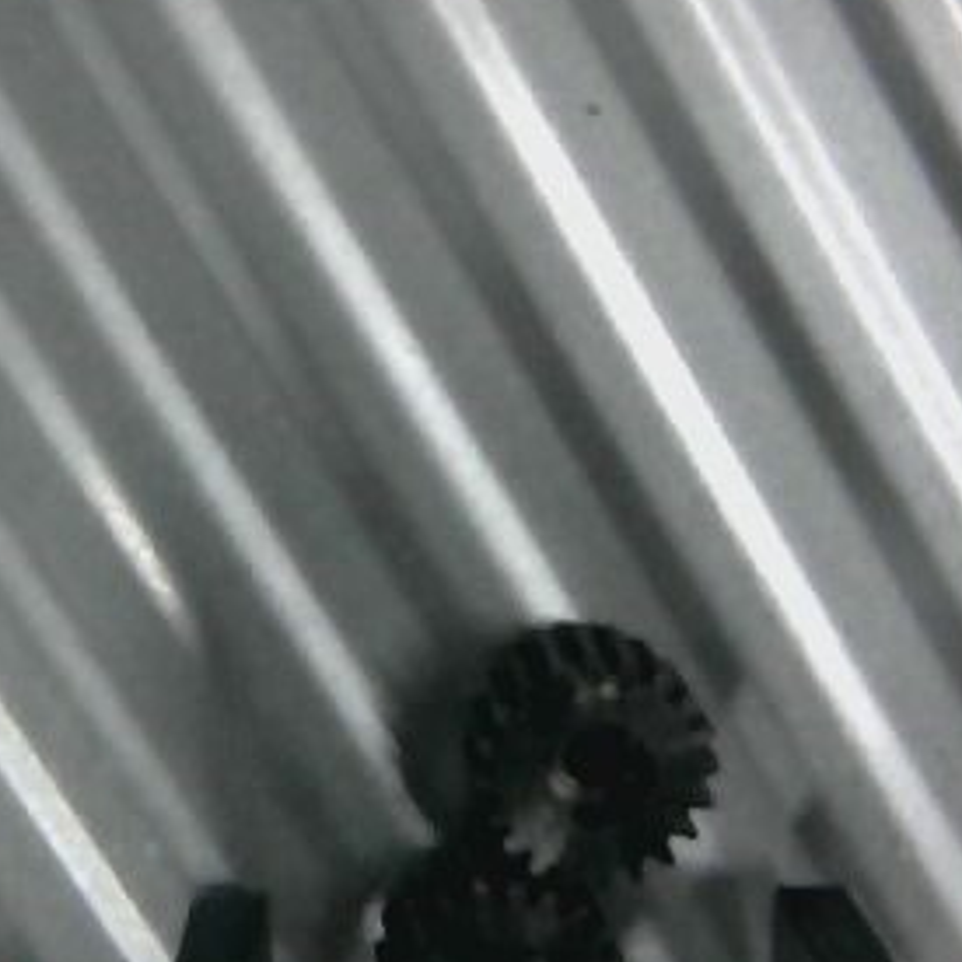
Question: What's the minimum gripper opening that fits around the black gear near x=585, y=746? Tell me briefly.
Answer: Edge to edge, the black gear near x=585, y=746 spans 22 mm.

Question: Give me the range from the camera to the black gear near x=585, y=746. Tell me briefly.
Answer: The camera is separated from the black gear near x=585, y=746 by 145 mm.

